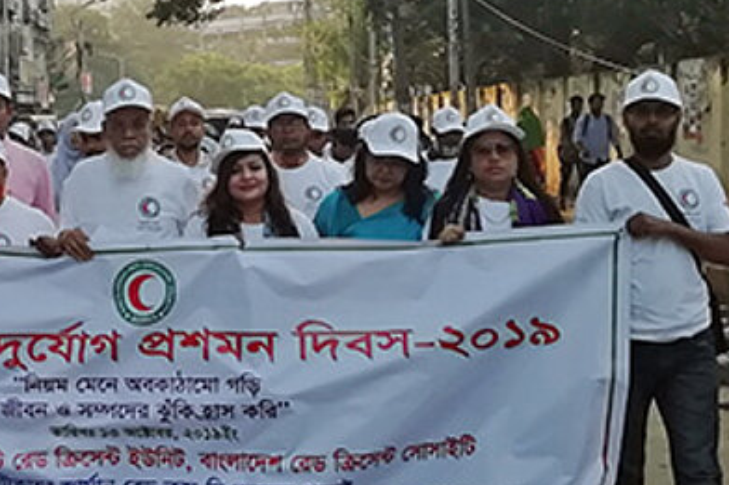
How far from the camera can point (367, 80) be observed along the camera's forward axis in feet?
174

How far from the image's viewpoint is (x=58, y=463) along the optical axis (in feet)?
14.6

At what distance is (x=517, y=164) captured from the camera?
17.1ft

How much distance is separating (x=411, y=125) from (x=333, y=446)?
3.99 feet

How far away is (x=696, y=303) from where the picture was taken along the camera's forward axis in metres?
4.71

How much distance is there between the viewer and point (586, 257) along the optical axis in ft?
15.3

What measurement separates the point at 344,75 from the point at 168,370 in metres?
61.7

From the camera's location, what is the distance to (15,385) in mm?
4480

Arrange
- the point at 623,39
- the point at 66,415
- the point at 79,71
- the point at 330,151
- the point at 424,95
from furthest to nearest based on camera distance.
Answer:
the point at 79,71 → the point at 424,95 → the point at 623,39 → the point at 330,151 → the point at 66,415

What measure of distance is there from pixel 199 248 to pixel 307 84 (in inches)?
2879

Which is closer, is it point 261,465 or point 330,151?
point 261,465

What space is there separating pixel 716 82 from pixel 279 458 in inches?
597

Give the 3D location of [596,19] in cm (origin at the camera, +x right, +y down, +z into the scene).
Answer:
(397, -388, 2370)

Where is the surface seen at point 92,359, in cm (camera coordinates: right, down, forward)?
(-94, 40, 451)

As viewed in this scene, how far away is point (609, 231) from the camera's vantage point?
183 inches

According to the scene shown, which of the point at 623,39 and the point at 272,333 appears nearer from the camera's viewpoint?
the point at 272,333

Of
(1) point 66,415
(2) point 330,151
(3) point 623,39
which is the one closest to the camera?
(1) point 66,415

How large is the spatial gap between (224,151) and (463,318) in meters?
1.14

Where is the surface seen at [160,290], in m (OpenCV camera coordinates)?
(-0.70, 0.17, 4.54)

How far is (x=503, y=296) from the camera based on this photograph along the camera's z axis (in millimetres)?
4646

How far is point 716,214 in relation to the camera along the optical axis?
472 centimetres

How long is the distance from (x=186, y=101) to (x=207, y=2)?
2546cm
